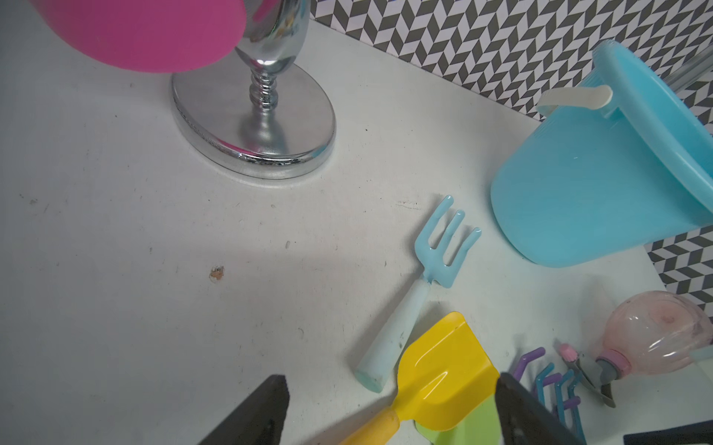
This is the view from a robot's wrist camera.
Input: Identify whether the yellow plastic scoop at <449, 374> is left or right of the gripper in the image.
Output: Pretty sure it's right.
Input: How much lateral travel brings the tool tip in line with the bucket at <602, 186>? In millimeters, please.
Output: Approximately 218 millimeters right.
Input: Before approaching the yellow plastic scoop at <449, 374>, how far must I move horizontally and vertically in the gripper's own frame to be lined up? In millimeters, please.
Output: Go 66 millimeters right and 114 millimeters down.
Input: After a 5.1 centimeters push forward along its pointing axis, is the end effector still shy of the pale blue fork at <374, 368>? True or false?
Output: true
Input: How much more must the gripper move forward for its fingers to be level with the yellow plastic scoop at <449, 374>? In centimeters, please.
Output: That'd be 8.2 centimeters.
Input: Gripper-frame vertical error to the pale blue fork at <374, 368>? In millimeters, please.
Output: Move the gripper 85 millimeters down.
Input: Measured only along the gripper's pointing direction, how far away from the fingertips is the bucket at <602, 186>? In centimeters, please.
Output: About 17.0 centimeters along the axis.
